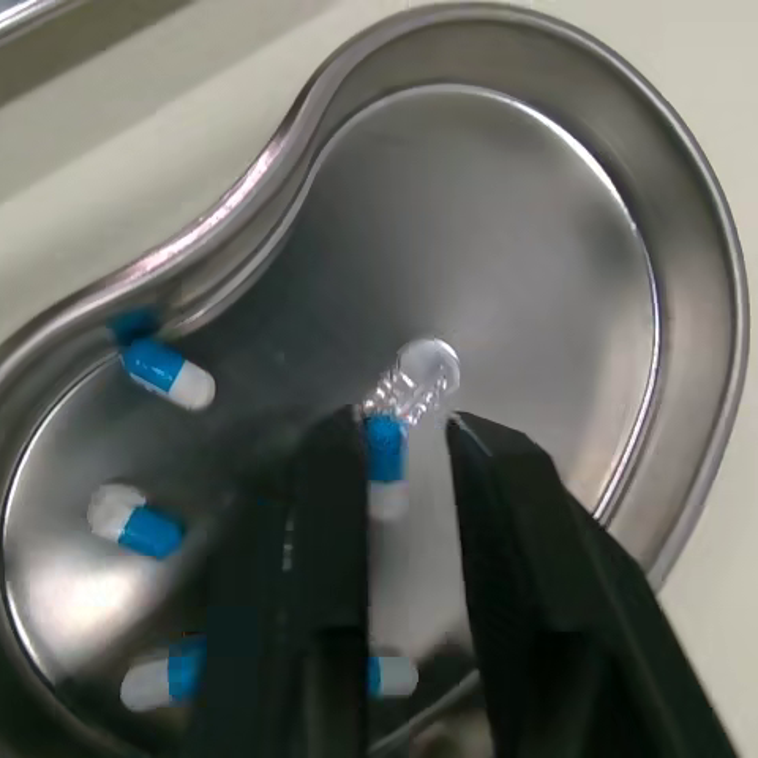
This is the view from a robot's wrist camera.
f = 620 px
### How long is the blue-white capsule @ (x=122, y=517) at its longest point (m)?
~0.019 meters

